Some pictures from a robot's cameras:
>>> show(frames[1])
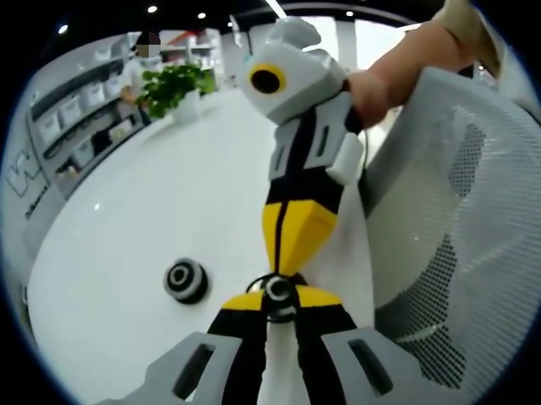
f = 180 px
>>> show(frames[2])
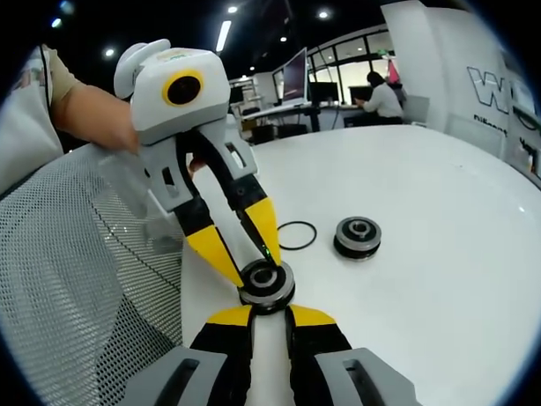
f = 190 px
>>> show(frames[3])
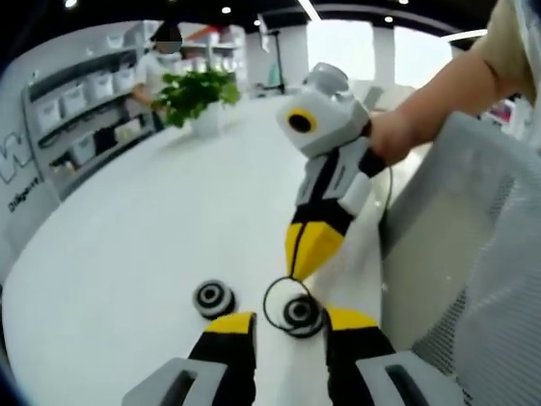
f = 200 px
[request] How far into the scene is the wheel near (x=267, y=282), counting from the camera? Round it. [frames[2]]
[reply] approximately 12 centimeters
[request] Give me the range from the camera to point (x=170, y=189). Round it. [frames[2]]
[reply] approximately 12 centimeters
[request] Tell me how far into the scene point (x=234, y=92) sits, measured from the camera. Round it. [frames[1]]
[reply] approximately 110 centimeters
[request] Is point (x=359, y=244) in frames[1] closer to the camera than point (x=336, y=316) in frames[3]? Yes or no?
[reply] no
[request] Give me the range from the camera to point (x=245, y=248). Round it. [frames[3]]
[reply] approximately 26 centimeters
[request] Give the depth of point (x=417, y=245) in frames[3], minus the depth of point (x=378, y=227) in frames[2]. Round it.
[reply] 6 centimeters
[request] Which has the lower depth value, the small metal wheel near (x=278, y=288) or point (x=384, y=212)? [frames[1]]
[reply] the small metal wheel near (x=278, y=288)
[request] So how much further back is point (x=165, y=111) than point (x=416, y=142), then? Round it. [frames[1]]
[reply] approximately 43 centimeters
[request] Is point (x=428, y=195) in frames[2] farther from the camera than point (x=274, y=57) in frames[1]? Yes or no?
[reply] yes
